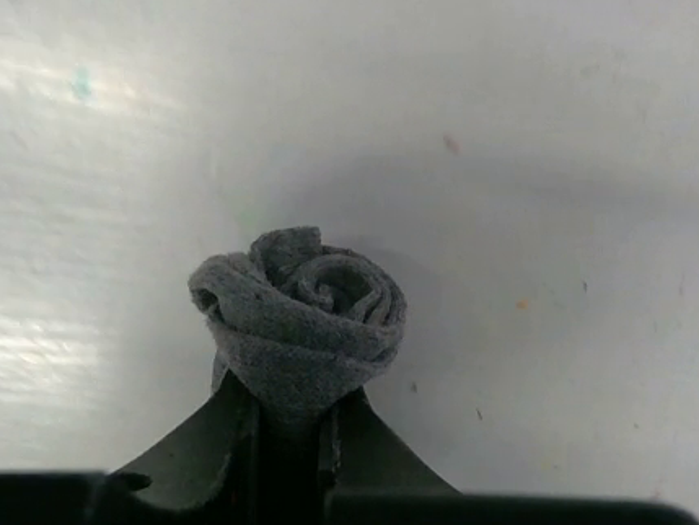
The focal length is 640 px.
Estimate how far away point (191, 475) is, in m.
0.078
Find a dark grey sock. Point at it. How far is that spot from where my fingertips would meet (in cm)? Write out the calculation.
Where the fingertips would meet: at (304, 367), depth: about 14.9 cm
Dark grey sock: at (302, 317), depth: about 10.8 cm
Ahead = object depth - fingertip depth = 10.8 - 14.9 = -4.1 cm
Right of the fingertips: about 0.1 cm
Down from the fingertips: about -1.3 cm
Straight-line distance = sqrt(ahead^2 + right^2 + down^2) = sqrt((-4.1)^2 + 0.1^2 + (-1.3)^2) = 4.3 cm
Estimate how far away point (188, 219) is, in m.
0.178
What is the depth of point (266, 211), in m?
0.182
